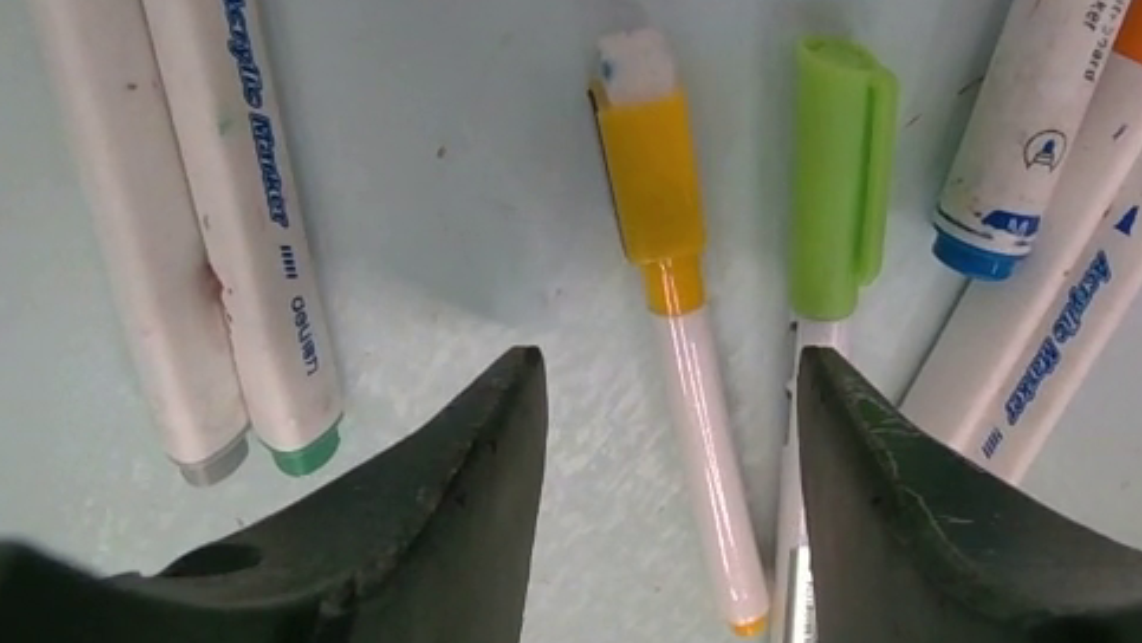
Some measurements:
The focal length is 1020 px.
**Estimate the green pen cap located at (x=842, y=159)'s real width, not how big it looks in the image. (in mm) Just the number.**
14

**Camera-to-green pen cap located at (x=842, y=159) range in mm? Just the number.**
147

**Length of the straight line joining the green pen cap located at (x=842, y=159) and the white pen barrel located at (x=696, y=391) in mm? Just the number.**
46

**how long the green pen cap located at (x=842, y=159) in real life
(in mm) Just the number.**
42

